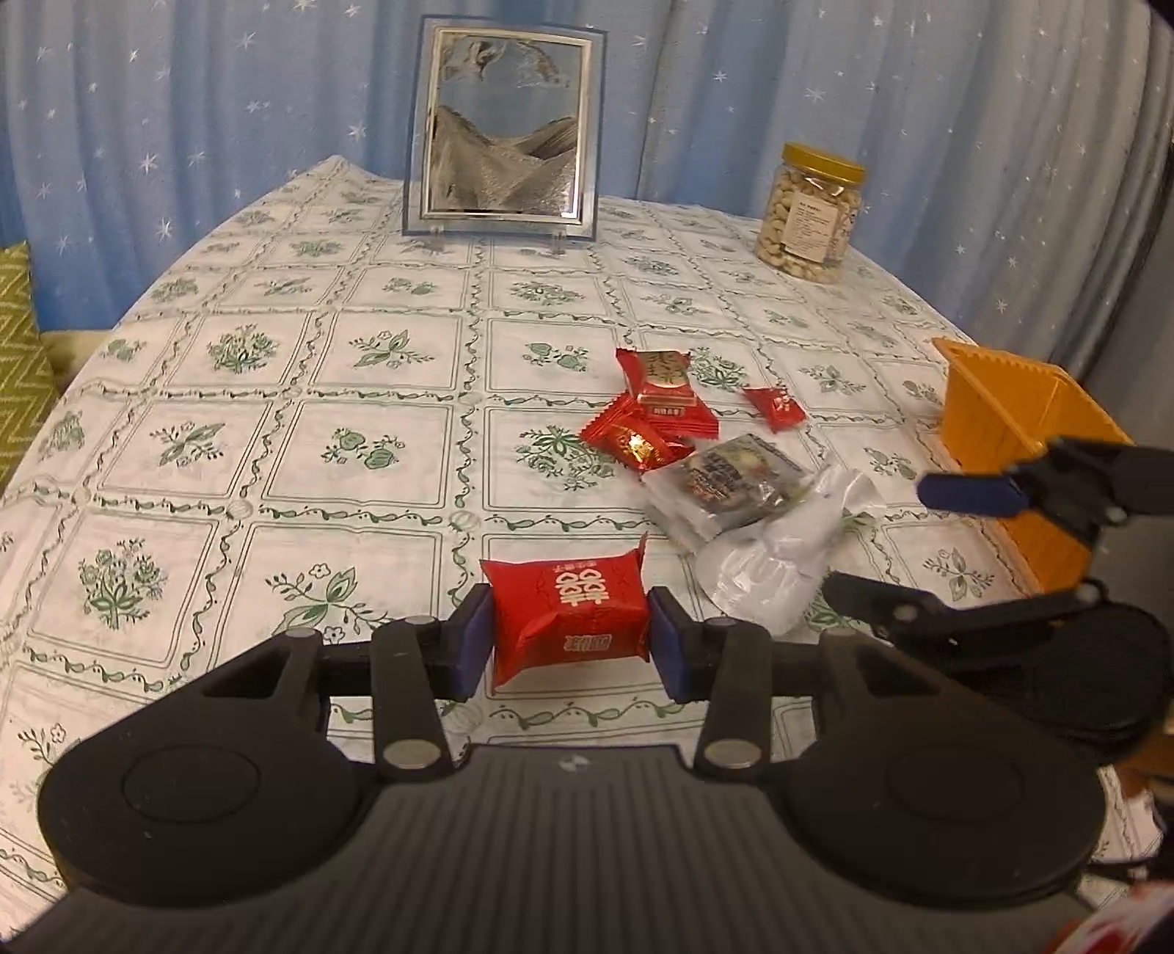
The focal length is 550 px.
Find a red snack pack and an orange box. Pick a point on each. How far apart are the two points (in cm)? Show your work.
Red snack pack: pixel (569, 617), depth: about 13.5 cm
Orange box: pixel (1006, 426), depth: about 25.0 cm
Offset across the image: about 26.4 cm
Depth offset = 25.0 - 13.5 = 11.5 cm
Distance = sqrt(offset across the image^2 + depth offset^2) = sqrt(26.4^2 + 11.5^2) = 28.8 cm
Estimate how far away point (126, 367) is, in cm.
26.5
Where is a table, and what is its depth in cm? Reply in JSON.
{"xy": [221, 412], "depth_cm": 25.0}
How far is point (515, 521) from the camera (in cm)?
22.8
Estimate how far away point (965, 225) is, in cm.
72.7
